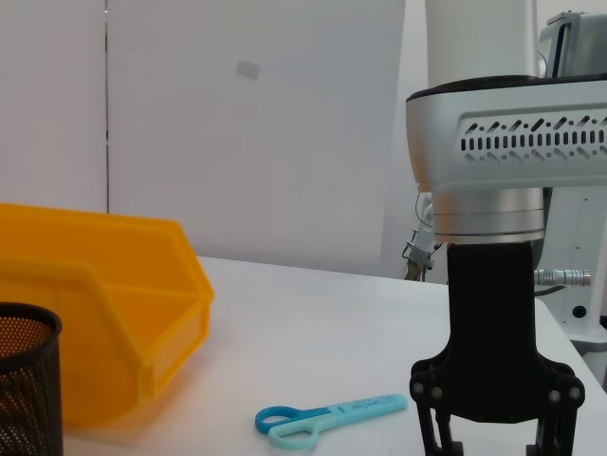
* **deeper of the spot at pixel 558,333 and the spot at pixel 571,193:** the spot at pixel 571,193
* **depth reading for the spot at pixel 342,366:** 51 cm
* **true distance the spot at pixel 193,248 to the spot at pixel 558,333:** 49 cm
